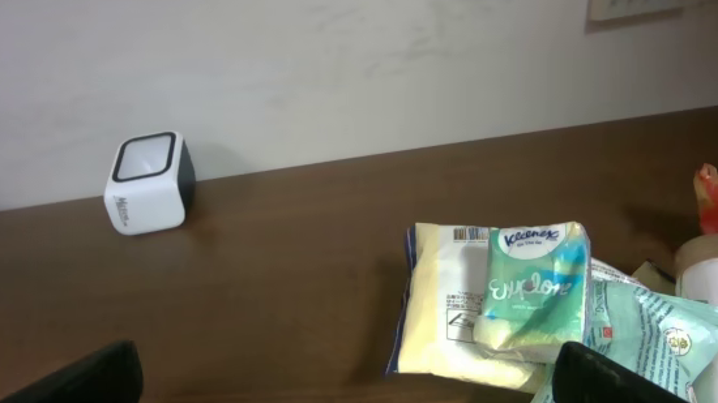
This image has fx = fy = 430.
The camera's distance to the yellow-and-white packet near 453,303 comes out to twenty-five centimetres.
From the lens, point 601,244 is about thirty-eight centimetres away.
The segment joining the teal packet near 662,341 and the green tissue pack near 534,288 has a length of six centimetres.
Relative to the camera, the green tissue pack near 534,288 sits at a depth of twenty-three centimetres.
Relative to the camera, the teal packet near 662,341 sits at a depth of twenty centimetres.
The camera's distance to point 437,244 comes out to thirty centimetres.
The camera sees point 481,9 at a depth of fifty-four centimetres.
Between point 534,219 and point 102,44, the one that lies farther from the camera is point 102,44.
